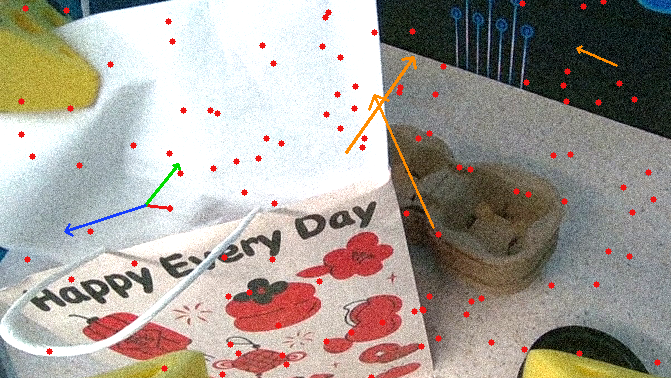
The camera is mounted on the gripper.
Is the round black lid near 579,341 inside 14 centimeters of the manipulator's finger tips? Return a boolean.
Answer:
false
